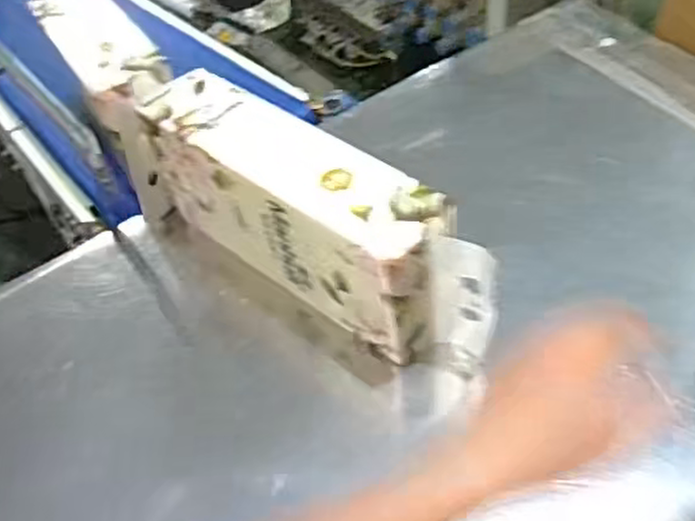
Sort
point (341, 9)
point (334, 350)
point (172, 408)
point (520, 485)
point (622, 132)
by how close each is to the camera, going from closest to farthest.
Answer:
point (520, 485) < point (172, 408) < point (334, 350) < point (622, 132) < point (341, 9)

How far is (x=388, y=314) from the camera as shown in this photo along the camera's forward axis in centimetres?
64.1

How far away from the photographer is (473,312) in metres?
0.65

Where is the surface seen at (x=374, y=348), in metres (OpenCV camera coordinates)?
(0.027, 0.086, 0.707)

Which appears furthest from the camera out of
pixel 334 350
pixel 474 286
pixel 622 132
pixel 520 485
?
pixel 622 132

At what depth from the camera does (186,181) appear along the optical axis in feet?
2.52

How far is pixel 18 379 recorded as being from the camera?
2.397ft

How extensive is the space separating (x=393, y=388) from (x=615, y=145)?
423mm

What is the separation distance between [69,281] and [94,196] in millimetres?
122

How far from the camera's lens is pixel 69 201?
89.4 cm

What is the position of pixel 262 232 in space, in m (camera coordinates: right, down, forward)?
(-0.083, -0.027, 0.708)

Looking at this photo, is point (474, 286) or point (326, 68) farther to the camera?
point (326, 68)

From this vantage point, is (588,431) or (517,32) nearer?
(588,431)

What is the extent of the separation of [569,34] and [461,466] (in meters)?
0.80

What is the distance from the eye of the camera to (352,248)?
0.61m

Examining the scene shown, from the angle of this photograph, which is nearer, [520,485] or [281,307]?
[520,485]

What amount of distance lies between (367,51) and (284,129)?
1.40m

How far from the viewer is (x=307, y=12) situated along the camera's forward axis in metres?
2.13

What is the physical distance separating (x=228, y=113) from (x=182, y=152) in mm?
60

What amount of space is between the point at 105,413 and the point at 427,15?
4.531 ft

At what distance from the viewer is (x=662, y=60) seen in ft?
3.16

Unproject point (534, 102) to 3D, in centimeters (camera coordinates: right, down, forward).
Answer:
(24.9, -21.1, 95.8)

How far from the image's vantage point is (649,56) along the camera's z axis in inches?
37.98
